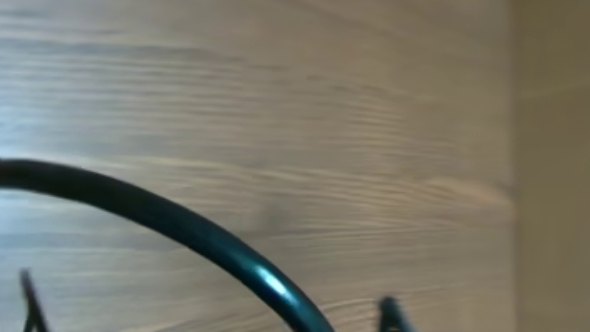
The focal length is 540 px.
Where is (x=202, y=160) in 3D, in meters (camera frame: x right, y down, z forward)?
(-0.096, -0.004, 0.587)

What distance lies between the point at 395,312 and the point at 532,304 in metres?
0.56

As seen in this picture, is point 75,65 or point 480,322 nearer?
point 75,65

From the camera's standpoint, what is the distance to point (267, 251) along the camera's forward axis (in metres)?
0.62

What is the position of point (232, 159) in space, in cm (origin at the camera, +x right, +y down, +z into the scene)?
(-6.7, -0.6, 61.0)

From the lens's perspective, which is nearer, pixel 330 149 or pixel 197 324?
pixel 197 324

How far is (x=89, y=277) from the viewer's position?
505 millimetres

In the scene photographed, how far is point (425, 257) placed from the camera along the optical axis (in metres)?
0.79

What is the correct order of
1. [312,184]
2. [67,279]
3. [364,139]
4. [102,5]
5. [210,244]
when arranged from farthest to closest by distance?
1. [364,139]
2. [312,184]
3. [102,5]
4. [67,279]
5. [210,244]

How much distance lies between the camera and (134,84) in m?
0.55

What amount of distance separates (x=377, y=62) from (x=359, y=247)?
0.26 m

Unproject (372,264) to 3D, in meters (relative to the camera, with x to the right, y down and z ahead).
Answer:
(0.106, 0.134, 0.722)

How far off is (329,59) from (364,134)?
4.28 inches

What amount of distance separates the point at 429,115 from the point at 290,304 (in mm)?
774

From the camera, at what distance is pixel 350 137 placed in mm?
722

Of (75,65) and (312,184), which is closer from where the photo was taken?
(75,65)

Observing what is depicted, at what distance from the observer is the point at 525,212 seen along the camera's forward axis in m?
0.94

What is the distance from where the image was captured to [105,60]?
53.8 cm

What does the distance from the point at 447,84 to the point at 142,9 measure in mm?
491

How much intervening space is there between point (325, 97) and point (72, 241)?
0.35m

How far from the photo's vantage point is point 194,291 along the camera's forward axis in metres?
0.56

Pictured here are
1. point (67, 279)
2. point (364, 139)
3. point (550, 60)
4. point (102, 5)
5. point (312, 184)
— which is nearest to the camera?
point (67, 279)

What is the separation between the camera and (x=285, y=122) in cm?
65.8
